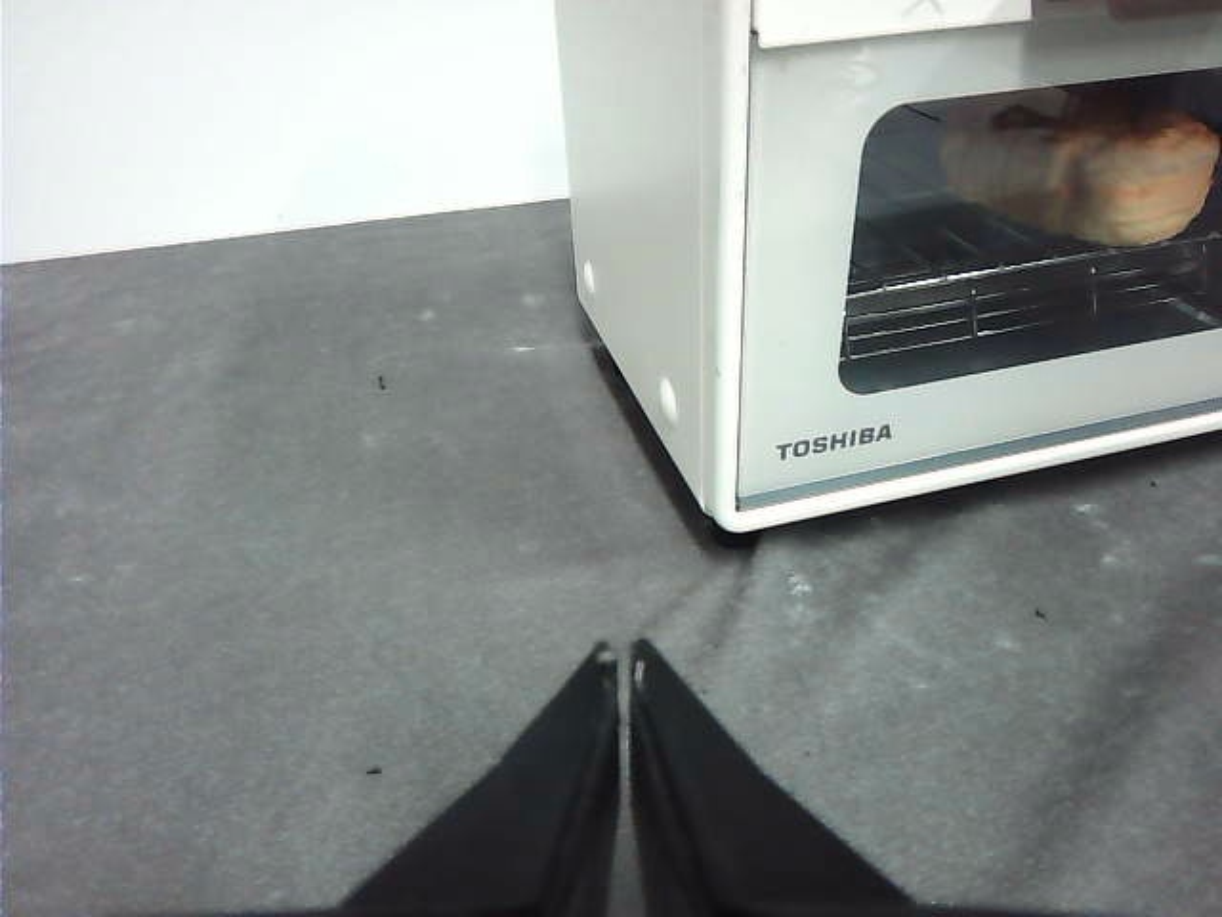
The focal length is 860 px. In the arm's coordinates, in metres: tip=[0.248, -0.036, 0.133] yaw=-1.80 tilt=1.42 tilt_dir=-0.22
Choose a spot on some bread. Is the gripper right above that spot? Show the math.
Bread: pixel (1104, 172)
Spot straight below the gripper: below the picture
Offset right in the picture ≈ 0.169 m
Offset up in the picture ≈ 0.212 m
Picture right, in the arm's axes = (cos(yaw), sin(yaw)) = (cos(-1.80), sin(-1.80)) = (-0.227, -0.974)
Picture up, in the arm's axes = (-sin(yaw), cos(yaw)) = (0.974, -0.227)
Move = offset right * picture right + offset up * picture up = 0.169 * (-0.227, -0.974) + 0.212 * (0.974, -0.227) = (0.168, -0.213) m
Goal = tip + move = (0.248, -0.036) + (0.168, -0.213) = (0.416, -0.249) m
Distance to move = sqrt(0.168^2 + (-0.213)^2) = 0.271 m
Lined up (within 0.02 m)? 0.271 >= 0.02, so no
